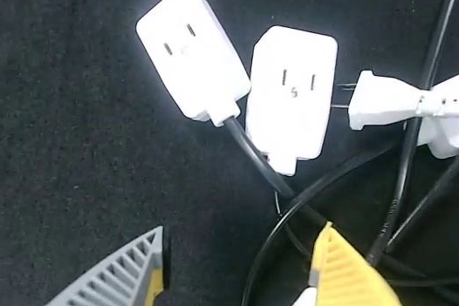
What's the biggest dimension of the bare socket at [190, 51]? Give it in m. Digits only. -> 0.054
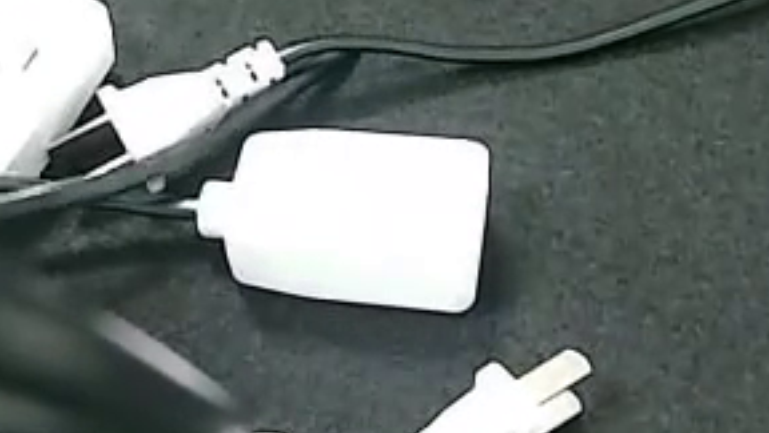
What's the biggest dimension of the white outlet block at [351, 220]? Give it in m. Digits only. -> 0.056
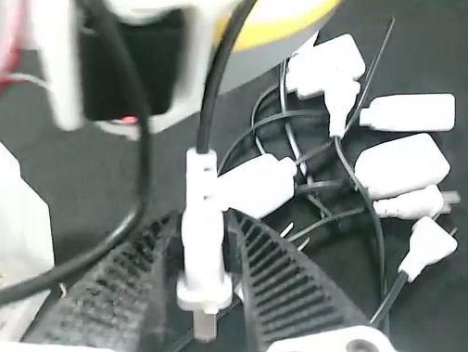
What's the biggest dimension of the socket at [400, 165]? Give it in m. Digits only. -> 0.054
